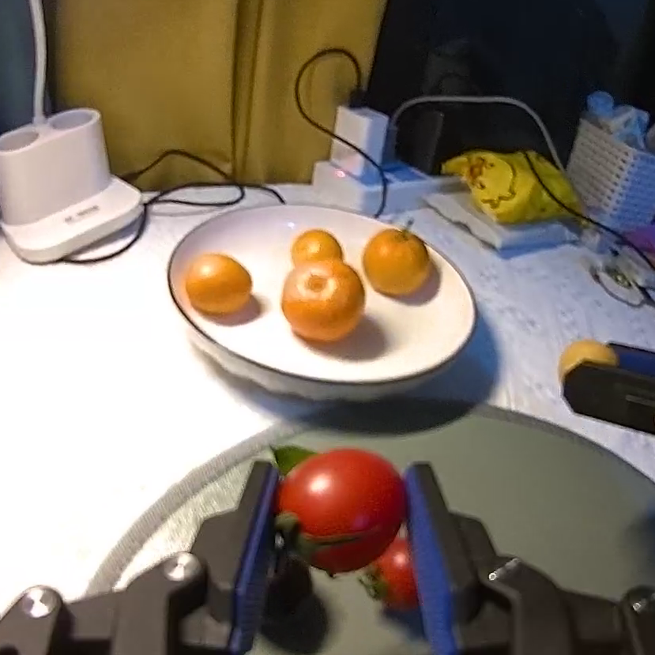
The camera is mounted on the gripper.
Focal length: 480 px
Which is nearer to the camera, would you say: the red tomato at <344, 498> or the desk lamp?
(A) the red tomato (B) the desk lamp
(A) the red tomato
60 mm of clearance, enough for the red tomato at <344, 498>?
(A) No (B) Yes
(B) Yes
